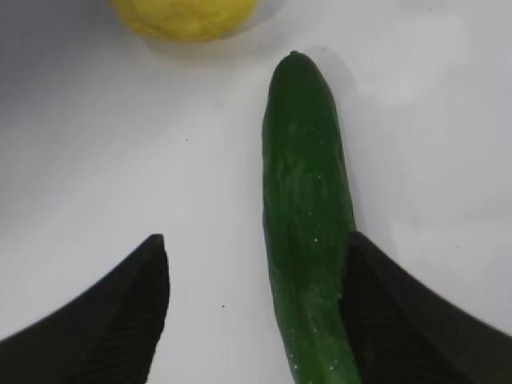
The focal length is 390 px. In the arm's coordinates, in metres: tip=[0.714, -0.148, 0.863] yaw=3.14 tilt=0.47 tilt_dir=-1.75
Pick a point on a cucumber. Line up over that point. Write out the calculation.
Cucumber: at (308, 215)
Where the gripper would land: (237, 231)
Error right in the image ≈ 0.026 m
Error up in the image ≈ 0.011 m
Image right, in the arm's axes = (cos(yaw), sin(yaw)) = (cos(3.14), sin(3.14)) = (-1.000, 0.002)
Image up, in the arm's axes = (-sin(yaw), cos(yaw)) = (-0.002, -1.000)
Move = error right * image right + error up * image up = 0.026 * (-1.000, 0.002) + 0.011 * (-0.002, -1.000) = (-0.026, -0.011) m
Goal = tip + move = (0.714, -0.148) + (-0.026, -0.011) = (0.688, -0.159) m
Length of the move = sqrt((-0.026)^2 + (-0.011)^2) = 0.028 m
Already lined up (within 0.02 m)? 0.028 >= 0.02, so no
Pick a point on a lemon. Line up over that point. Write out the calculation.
Lemon: at (187, 20)
Where the gripper would land: (237, 231)
Error right in the image ≈ -0.023 m
Error up in the image ≈ 0.097 m
Image right, in the arm's axes = (cos(yaw), sin(yaw)) = (cos(3.14), sin(3.14)) = (-1.000, 0.002)
Image up, in the arm's axes = (-sin(yaw), cos(yaw)) = (-0.002, -1.000)
Move = error right * image right + error up * image up = -0.023 * (-1.000, 0.002) + 0.097 * (-0.002, -1.000) = (0.023, -0.097) m
Goal = tip + move = (0.714, -0.148) + (0.023, -0.097) = (0.737, -0.245) m
Length of the move = sqrt(0.023^2 + (-0.097)^2) = 0.100 m
Already lined up (within 0.02 m)? 0.100 >= 0.02, so no
